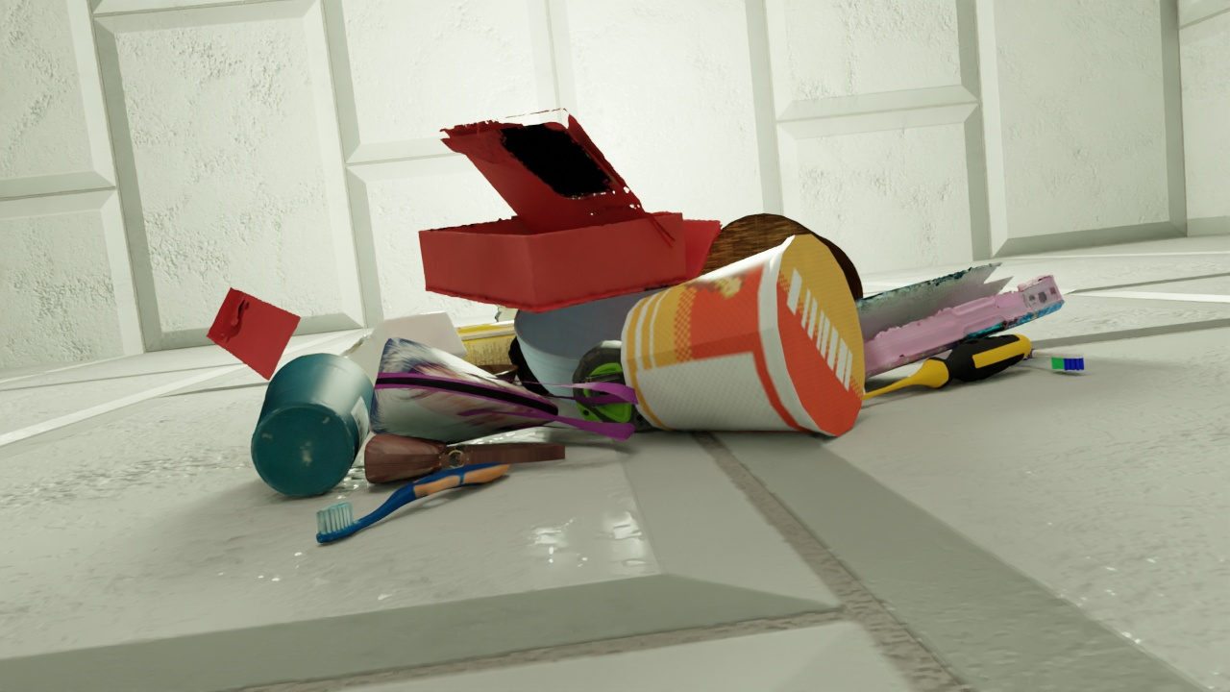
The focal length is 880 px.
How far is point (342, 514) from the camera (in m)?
0.465
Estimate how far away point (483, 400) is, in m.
0.544
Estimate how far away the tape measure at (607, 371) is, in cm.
61.7
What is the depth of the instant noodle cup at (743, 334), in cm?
57.4
